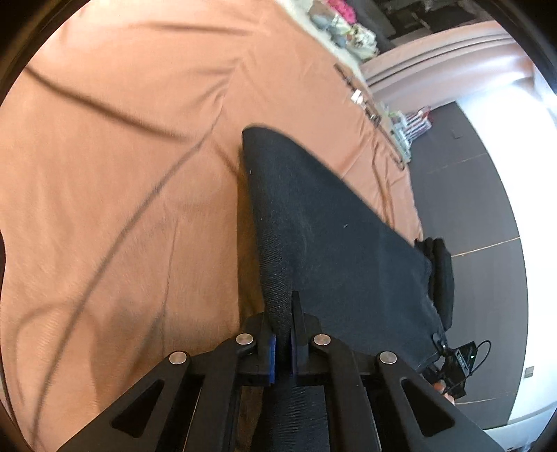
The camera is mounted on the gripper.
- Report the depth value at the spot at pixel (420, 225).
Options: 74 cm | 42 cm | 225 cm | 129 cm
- 74 cm
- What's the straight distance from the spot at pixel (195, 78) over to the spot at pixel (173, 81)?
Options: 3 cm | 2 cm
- 3 cm
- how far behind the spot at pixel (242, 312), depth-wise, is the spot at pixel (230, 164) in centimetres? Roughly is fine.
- 3 cm
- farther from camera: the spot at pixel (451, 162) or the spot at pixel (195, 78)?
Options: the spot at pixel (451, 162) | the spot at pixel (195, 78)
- the spot at pixel (451, 162)
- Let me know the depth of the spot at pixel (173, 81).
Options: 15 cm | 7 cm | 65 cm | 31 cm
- 15 cm
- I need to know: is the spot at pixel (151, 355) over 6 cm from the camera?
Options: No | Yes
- Yes
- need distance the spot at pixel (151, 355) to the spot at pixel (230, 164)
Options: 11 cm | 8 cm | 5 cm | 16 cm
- 16 cm
